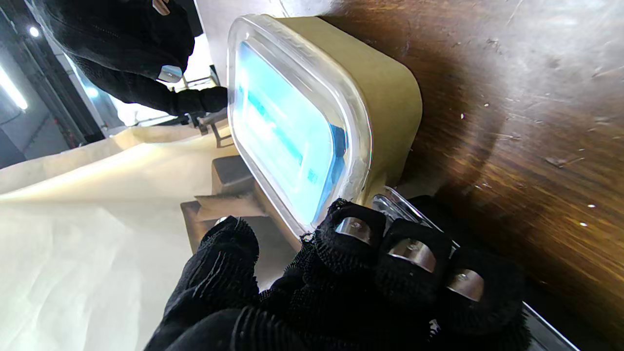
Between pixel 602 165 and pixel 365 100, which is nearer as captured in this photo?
pixel 602 165

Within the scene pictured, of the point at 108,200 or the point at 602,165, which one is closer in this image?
the point at 602,165

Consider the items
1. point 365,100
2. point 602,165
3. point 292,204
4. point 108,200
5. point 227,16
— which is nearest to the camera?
point 602,165

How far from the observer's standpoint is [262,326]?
0.231ft

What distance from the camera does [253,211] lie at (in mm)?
637

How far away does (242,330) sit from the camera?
6.8 cm

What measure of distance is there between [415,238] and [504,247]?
71 millimetres

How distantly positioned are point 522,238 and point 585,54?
0.078m

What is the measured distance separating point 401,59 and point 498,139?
0.220 ft

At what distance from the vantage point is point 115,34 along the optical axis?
0.167m

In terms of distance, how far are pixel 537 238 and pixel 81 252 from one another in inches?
29.30

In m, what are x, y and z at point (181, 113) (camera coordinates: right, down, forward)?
(-0.115, -0.067, 0.245)

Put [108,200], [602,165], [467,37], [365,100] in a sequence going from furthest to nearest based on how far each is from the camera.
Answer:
[108,200], [365,100], [467,37], [602,165]

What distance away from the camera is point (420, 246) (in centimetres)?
9.5

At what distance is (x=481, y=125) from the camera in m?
0.121

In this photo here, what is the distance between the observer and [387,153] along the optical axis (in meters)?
0.154

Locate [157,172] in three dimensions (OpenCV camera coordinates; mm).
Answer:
(-427, -41, 769)

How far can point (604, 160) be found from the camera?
0.286ft

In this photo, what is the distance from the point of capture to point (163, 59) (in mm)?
190

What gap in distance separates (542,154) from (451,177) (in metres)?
0.046

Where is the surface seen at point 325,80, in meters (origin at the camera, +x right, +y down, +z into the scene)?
(0.012, -0.060, 0.151)

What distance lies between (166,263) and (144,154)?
436mm

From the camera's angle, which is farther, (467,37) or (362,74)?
(362,74)
